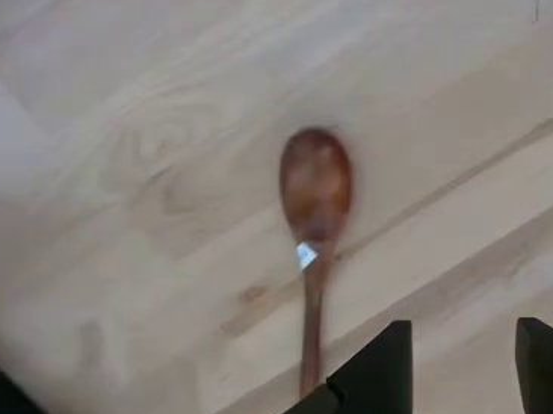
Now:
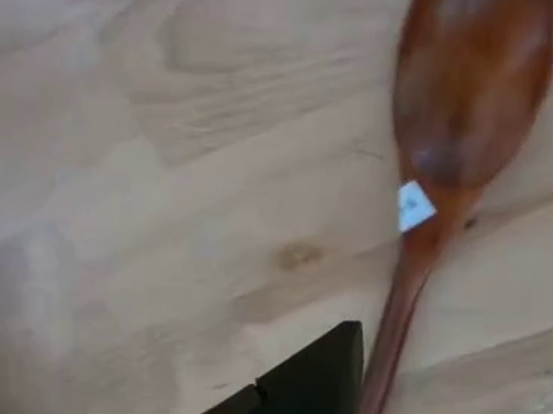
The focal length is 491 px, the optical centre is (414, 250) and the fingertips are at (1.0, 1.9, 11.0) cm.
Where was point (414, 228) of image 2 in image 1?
[308, 266]
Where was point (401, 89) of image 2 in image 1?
[286, 201]
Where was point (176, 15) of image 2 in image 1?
[167, 187]
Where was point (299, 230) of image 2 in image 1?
[250, 280]
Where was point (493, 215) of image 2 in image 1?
[346, 252]
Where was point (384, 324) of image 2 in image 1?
[306, 319]
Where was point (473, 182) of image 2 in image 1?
[332, 236]
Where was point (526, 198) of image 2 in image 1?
[359, 241]
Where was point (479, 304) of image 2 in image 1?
[354, 298]
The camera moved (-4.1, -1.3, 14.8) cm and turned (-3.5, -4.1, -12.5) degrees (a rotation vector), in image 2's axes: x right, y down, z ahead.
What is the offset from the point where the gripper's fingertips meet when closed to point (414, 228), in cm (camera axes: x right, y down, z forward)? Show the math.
Match in image 1: (308, 266)
Lens distortion: small
With the camera's turn undone = (308, 266) rotated by (3.5, 4.1, 12.5) degrees = (346, 217)
Disparity in x = 346 - 414 = -68 px
Pixels from centre = 346 - 414 = -68 px
Depth = (focal length * move right - pixels from centre * move ahead) / disparity = (491 * (-4.1) - (-68) * 14.8) / (-68) = (-2013.1 - (-1006.4)) / (-68) = -1006.7 / (-68) = 14.8 cm
Right of the camera = (x - centre x) * depth / focal length = (414 - 414) * 14.8 / 491 = 0.0 cm
Down from the camera = (y - centre y) * depth / focal length = (228 - 250) * 14.8 / 491 = -0.7 cm
Offset = (right, down, depth) - fingertips = (0.0, -0.7, 14.8) - (1.0, 1.9, 11.0) = (-1.0, -2.6, 3.8) cm
Between the fingers? no
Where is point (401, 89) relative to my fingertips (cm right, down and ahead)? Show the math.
Match in image 1: (286, 201)
Lens distortion: small
With the camera's turn undone = (286, 201) rotated by (3.5, 4.1, 12.5) degrees = (338, 149)
Disparity in x = 338 - 401 = -63 px
Pixels from centre = 338 - 414 = -76 px
Depth = (focal length * move right - pixels from centre * move ahead) / disparity = (491 * (-4.1) - (-76) * 14.8) / (-63) = (-2013.1 - (-1124.8)) / (-63) = -888.3 / (-63) = 14.1 cm
Right of the camera = (x - centre x) * depth / focal length = (401 - 414) * 14.1 / 491 = -0.4 cm
Down from the camera = (y - centre y) * depth / focal length = (89 - 250) * 14.1 / 491 = -4.6 cm
Offset = (right, down, depth) - fingertips = (-0.4, -4.6, 14.1) - (1.0, 1.9, 11.0) = (-1.4, -6.5, 3.1) cm
Between the fingers? no
